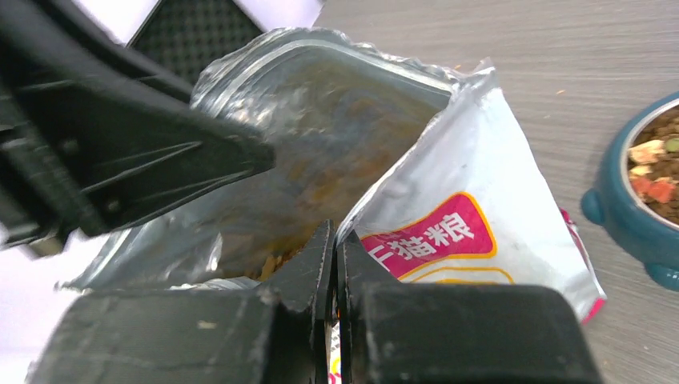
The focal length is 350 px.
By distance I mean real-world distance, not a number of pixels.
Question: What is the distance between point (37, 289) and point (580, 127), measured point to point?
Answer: 32.7 in

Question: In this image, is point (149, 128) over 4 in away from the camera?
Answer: yes

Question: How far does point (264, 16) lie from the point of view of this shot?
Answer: 29.4 in

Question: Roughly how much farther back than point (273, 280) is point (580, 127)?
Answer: 11.1 in

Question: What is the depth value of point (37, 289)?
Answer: 22.7 in

